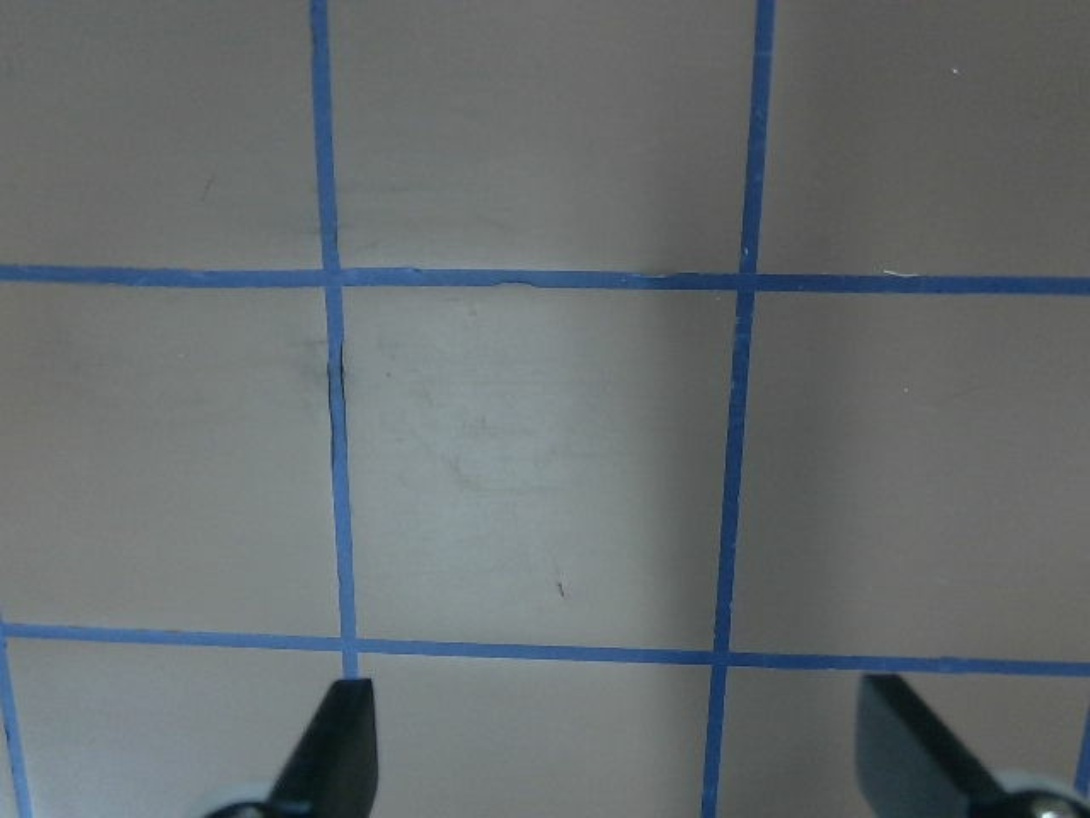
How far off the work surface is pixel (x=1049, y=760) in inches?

0.0 inches.

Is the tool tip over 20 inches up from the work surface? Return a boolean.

False.

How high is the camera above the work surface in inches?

18.0 inches.

